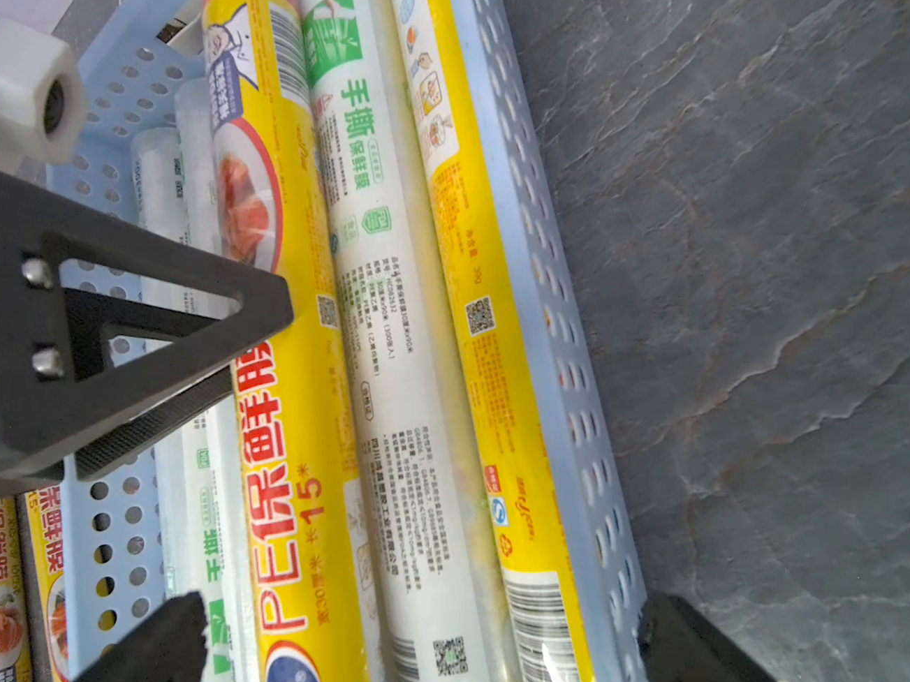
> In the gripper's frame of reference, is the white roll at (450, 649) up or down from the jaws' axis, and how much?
Down by 6.0 centimeters.
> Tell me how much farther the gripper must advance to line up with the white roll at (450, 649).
Roughly 3.7 centimeters.
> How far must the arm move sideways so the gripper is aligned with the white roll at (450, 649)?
Right by 1.0 centimeters.
